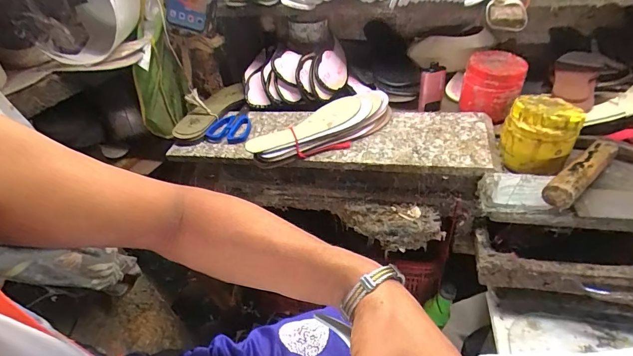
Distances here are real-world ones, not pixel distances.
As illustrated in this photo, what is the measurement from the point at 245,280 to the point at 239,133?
0.39 m

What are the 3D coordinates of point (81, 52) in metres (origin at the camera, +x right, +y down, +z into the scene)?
(-0.434, -0.233, 0.657)

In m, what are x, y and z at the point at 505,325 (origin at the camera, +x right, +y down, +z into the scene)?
(0.280, 0.218, 0.526)

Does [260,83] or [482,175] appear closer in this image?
[482,175]

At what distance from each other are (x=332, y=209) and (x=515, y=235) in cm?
30.3

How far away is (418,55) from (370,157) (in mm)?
350

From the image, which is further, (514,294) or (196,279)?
(196,279)

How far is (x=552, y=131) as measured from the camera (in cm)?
48.8

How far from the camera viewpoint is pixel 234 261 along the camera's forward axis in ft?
1.15

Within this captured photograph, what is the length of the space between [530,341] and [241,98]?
67.6 centimetres

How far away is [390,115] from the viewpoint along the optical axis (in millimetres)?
649

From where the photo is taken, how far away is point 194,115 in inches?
28.58

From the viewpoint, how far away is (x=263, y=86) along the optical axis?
73.2cm

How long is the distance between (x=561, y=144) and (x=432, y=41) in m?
0.37

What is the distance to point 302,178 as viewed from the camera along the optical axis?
25.17 inches

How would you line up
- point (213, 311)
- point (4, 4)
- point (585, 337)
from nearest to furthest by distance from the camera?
point (585, 337), point (4, 4), point (213, 311)

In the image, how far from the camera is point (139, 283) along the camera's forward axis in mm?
810

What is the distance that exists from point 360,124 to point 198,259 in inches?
14.59

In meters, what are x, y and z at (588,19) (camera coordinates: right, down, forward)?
(0.675, -0.393, 0.881)

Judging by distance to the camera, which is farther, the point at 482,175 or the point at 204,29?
the point at 204,29

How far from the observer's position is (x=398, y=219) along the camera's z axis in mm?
588

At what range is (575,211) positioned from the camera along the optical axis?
0.48 metres

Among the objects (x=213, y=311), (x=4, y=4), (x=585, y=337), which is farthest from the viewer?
(x=213, y=311)
